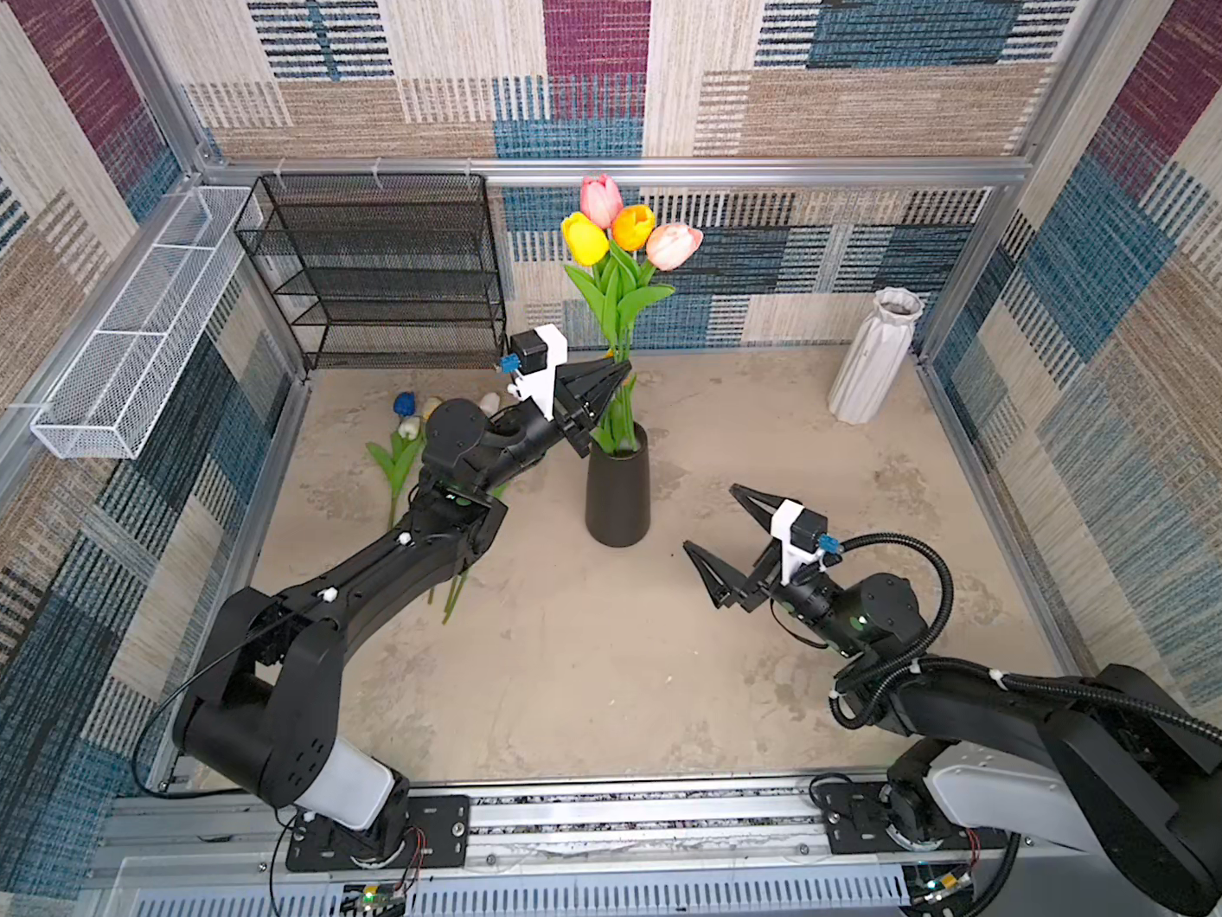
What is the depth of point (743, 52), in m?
0.864
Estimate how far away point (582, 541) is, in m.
0.997
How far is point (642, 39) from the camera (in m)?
0.847
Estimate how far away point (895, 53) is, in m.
0.874
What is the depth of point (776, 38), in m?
0.851
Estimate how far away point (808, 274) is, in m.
1.177
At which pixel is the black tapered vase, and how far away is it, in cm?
(617, 490), 91.3 cm
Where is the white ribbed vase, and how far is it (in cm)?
(865, 377), 105.0 cm
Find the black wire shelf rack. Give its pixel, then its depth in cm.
(364, 271), 112.6 cm
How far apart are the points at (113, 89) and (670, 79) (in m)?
0.700
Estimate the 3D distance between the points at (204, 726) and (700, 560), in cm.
48.1
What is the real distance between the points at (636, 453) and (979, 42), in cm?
70.7
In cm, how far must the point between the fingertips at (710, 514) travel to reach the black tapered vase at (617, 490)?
18.8
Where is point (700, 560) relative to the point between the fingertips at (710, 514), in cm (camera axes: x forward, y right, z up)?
-2.5, -1.5, -4.7
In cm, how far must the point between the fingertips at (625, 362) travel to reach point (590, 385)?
5.9
